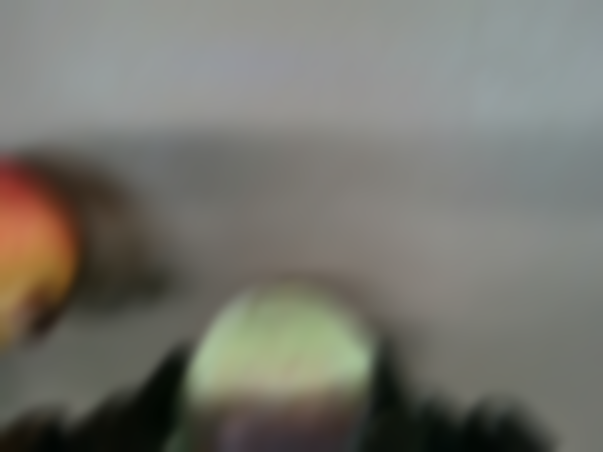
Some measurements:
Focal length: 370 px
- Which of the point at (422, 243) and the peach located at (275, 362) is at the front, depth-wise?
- The peach located at (275, 362)
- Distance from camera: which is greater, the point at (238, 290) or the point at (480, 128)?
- The point at (238, 290)
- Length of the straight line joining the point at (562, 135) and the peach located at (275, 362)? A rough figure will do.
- 12 cm
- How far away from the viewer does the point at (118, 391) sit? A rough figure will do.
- 18 cm
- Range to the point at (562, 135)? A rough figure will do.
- 13 cm
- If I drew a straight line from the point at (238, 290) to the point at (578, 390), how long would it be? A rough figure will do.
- 15 cm
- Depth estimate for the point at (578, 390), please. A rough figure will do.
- 15 cm
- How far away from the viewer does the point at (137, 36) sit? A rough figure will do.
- 14 cm
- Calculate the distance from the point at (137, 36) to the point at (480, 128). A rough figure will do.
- 13 cm
